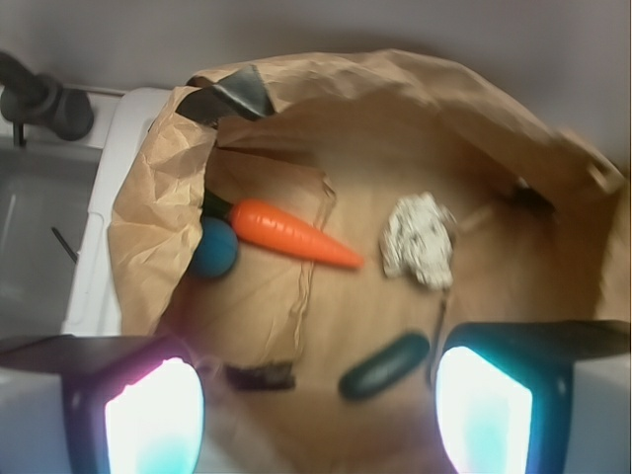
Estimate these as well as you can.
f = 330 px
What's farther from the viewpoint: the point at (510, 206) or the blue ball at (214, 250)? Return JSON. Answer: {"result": "point at (510, 206)"}
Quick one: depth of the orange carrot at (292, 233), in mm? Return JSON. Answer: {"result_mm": 219}
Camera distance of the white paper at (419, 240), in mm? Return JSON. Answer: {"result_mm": 214}
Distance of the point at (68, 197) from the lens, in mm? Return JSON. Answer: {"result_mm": 317}
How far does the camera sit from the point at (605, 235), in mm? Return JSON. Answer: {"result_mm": 144}
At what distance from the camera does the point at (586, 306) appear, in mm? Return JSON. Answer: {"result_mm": 155}
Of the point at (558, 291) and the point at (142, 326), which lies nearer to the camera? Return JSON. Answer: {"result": "point at (142, 326)"}
